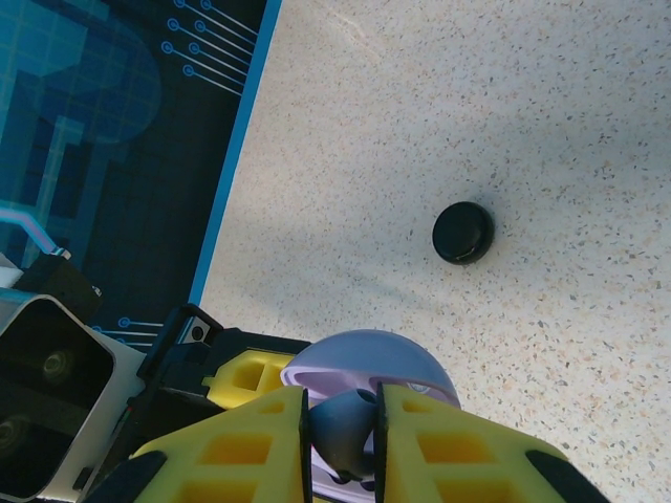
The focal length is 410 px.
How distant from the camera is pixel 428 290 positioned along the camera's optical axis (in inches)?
13.56

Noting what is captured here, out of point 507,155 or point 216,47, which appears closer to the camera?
point 507,155

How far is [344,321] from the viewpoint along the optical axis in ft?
1.35

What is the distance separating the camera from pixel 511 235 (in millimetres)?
299

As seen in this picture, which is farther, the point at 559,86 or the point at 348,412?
the point at 559,86

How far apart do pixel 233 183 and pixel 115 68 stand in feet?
0.78

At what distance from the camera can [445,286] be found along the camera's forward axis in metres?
0.33

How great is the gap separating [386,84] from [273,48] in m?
0.30

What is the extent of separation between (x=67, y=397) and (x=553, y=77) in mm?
342

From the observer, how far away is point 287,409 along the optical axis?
0.256 feet

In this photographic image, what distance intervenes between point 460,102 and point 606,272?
188mm

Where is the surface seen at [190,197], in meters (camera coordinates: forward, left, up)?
(0.711, 0.255, 0.101)

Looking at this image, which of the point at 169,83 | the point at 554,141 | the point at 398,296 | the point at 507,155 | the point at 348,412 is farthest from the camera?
the point at 169,83

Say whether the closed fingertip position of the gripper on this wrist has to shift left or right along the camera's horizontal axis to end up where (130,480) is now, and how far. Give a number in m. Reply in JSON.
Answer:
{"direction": "left", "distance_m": 0.030}

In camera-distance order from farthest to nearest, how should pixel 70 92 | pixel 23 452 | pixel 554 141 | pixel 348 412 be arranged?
1. pixel 70 92
2. pixel 554 141
3. pixel 23 452
4. pixel 348 412

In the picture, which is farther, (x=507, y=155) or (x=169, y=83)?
(x=169, y=83)

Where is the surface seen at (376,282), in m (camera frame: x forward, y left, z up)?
(0.390, -0.038, -0.025)

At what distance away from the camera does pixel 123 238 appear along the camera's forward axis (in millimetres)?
658

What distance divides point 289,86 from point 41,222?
1.342 feet

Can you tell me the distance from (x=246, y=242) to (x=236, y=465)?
0.55 metres

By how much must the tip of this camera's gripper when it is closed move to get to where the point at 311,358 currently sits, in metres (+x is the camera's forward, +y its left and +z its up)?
(0.015, 0.008, 0.007)

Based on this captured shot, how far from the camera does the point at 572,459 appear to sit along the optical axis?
0.24 m

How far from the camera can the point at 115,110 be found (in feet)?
2.02

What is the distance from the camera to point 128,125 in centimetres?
63.2

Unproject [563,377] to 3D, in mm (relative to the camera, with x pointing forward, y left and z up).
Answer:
(255, -142, -77)

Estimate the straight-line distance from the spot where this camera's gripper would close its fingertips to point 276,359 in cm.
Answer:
5.0

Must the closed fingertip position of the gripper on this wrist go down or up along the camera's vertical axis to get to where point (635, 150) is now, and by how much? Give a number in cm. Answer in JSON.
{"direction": "up", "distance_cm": 9.9}
